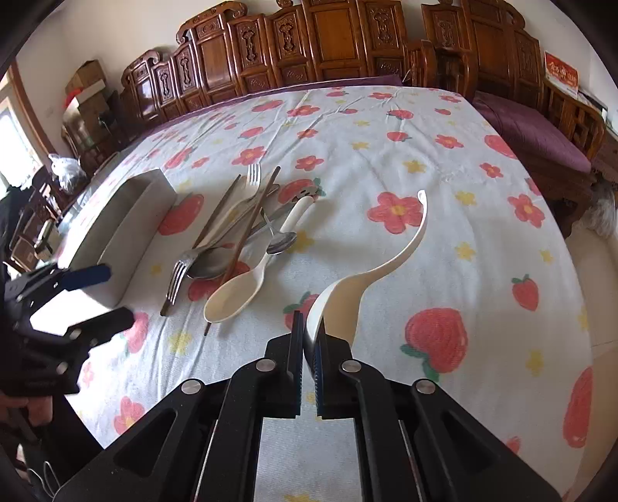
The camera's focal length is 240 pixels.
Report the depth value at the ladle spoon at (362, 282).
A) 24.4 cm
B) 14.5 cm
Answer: B)
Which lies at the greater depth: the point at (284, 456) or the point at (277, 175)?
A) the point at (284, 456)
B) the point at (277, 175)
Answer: B)
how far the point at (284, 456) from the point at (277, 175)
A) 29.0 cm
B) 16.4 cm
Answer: A)
